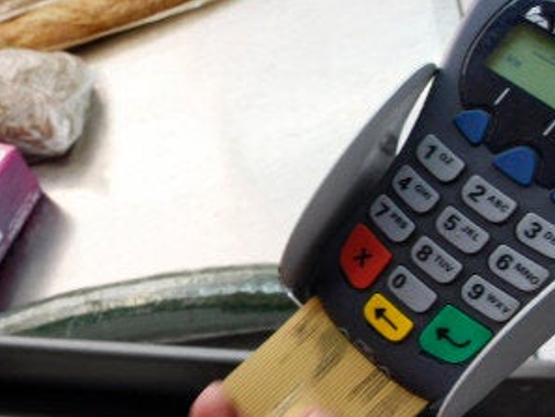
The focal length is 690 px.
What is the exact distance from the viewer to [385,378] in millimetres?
382

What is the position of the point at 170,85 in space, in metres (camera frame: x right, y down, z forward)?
(-0.12, -0.14, 0.77)

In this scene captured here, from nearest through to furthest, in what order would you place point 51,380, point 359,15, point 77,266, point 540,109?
point 540,109
point 51,380
point 77,266
point 359,15

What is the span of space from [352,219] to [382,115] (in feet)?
0.22

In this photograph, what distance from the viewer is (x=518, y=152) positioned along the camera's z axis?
354mm

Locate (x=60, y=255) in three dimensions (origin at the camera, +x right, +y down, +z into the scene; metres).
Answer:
(-0.21, 0.05, 0.66)

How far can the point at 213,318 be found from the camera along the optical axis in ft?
1.79

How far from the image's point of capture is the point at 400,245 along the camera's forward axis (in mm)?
382

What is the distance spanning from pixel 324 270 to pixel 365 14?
443 mm

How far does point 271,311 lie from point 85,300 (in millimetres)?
155

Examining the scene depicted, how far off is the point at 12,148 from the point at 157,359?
0.29m

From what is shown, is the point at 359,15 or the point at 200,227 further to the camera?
the point at 359,15

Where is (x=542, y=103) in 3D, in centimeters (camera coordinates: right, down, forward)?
(13, -5, 35)

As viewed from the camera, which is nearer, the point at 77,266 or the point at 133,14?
the point at 77,266

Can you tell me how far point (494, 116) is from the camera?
362 mm

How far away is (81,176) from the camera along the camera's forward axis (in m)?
0.71

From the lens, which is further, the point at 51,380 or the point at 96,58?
the point at 96,58

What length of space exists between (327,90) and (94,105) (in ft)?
0.86

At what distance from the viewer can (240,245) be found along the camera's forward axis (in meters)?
0.63

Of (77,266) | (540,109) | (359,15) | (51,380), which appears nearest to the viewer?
(540,109)

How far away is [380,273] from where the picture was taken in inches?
15.2

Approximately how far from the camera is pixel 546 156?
348mm

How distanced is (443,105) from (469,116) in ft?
0.05
